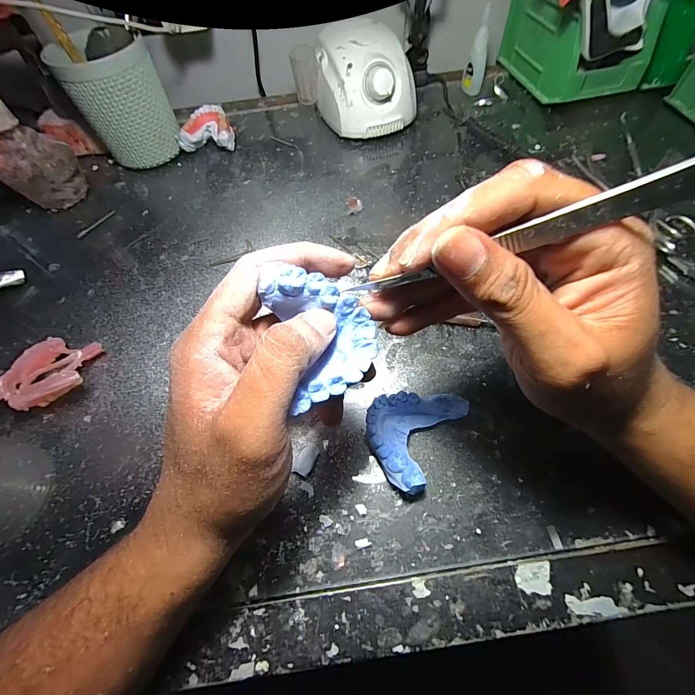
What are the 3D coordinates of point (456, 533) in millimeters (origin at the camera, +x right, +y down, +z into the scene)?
(67, 114, 204)

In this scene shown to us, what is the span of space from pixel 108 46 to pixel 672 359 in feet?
1.853

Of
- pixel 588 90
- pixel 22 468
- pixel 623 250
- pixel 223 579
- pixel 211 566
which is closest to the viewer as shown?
pixel 623 250

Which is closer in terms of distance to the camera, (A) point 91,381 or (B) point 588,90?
(A) point 91,381

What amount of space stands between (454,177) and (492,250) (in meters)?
0.307

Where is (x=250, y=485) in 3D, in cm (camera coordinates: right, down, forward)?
(-3.6, 5.1, 12.3)

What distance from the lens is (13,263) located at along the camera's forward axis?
33.6 centimetres

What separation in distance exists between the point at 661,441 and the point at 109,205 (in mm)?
522

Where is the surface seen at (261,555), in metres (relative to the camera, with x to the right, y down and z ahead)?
(-0.052, 0.127, 0.203)

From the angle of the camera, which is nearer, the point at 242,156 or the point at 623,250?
the point at 623,250

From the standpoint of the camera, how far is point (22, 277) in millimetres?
323

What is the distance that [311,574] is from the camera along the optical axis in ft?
0.653

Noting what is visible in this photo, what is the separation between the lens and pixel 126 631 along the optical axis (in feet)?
0.438

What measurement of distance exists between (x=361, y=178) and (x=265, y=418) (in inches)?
13.65

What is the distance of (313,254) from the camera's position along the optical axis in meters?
0.156

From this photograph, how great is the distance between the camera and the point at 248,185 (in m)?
0.387

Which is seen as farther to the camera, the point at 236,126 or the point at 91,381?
the point at 236,126

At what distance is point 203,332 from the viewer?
0.138 meters

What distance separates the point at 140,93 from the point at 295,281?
372 mm

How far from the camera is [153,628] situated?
0.138 m

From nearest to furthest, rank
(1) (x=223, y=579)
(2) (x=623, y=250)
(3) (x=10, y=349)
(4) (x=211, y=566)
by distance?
(2) (x=623, y=250)
(4) (x=211, y=566)
(1) (x=223, y=579)
(3) (x=10, y=349)

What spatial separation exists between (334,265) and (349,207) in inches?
8.62

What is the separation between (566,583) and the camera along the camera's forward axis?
0.191 metres
